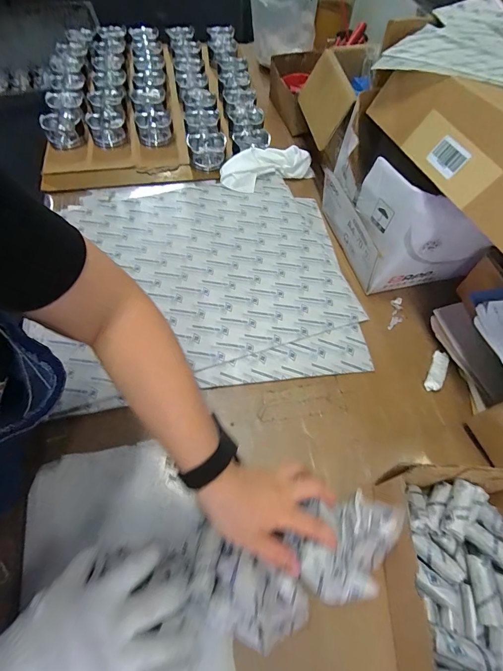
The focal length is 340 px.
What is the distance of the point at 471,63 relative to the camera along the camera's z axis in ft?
1.370

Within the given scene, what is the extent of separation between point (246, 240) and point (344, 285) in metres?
0.202

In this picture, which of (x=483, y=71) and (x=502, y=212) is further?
(x=483, y=71)

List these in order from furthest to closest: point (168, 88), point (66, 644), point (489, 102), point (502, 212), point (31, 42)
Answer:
point (31, 42) > point (168, 88) > point (489, 102) > point (502, 212) > point (66, 644)

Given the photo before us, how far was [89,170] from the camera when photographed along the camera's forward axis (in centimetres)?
74.0

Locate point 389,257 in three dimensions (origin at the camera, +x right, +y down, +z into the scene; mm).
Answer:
(212, -121, 526)

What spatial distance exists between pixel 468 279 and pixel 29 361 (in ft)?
2.075

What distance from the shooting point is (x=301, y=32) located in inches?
39.79

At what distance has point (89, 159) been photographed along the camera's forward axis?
76.1 centimetres

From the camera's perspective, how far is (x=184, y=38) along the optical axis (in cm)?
99.6

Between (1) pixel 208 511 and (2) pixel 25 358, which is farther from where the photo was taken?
(1) pixel 208 511

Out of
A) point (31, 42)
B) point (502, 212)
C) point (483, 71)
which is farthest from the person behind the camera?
point (31, 42)

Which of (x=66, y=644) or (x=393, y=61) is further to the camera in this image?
(x=393, y=61)

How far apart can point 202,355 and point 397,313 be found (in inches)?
13.19

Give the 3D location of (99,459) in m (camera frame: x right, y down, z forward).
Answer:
(-0.198, 0.162, 0.444)

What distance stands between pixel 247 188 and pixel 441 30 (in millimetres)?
387

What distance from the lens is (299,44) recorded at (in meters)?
1.045

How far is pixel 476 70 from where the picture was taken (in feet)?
1.338

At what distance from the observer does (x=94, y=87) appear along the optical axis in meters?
0.830

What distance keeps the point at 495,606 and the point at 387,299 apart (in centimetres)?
42.4

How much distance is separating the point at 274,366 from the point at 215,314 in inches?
5.17

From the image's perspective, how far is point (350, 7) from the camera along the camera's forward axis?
979mm

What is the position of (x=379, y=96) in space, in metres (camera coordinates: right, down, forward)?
(0.183, -0.341, 0.486)
